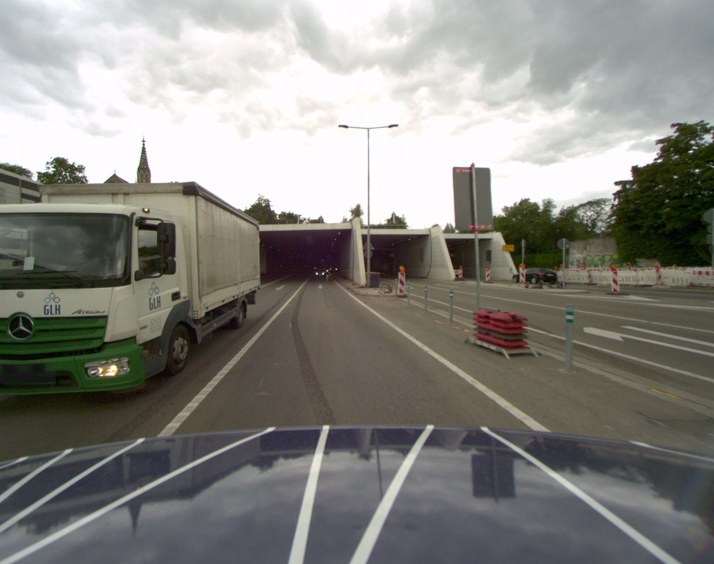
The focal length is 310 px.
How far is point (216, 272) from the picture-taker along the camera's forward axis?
582 centimetres

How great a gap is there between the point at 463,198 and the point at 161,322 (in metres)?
5.65

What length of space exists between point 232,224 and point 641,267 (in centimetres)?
3470

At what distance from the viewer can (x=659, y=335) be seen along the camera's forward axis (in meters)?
7.72

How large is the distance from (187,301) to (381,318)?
21.3 ft

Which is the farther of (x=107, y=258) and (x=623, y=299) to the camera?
(x=623, y=299)

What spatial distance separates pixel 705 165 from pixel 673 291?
878cm

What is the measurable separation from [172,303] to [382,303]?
415 inches

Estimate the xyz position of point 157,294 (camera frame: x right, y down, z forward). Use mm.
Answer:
(-2723, 163, 3927)

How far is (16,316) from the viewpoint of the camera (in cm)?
306

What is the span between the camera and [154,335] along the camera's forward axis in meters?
3.86

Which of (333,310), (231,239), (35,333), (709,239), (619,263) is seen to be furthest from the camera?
(619,263)

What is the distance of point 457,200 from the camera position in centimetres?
612

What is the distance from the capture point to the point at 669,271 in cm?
2265

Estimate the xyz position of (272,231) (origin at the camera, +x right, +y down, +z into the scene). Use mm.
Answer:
(-9019, -5278, 31486)

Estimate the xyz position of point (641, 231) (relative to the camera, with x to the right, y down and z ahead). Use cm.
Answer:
(2236, -405, 2687)

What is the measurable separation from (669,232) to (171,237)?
3532cm

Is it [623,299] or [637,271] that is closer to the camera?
[623,299]

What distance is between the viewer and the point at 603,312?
10.9m

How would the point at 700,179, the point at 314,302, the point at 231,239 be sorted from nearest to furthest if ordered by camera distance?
the point at 231,239, the point at 314,302, the point at 700,179

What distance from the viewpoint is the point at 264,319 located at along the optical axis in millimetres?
10186

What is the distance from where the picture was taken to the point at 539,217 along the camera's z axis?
47671mm

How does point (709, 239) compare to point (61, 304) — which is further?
point (709, 239)
